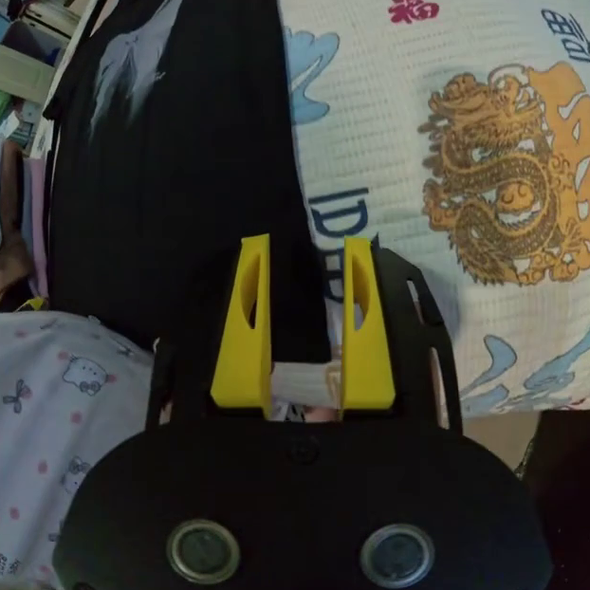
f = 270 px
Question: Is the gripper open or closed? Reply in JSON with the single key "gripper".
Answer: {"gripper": "open"}

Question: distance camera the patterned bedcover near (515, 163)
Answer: roughly 8.3 inches

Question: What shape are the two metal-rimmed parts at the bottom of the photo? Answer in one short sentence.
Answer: They are round.

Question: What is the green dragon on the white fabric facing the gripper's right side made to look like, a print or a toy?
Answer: A print, but it's orange-brown, not green.

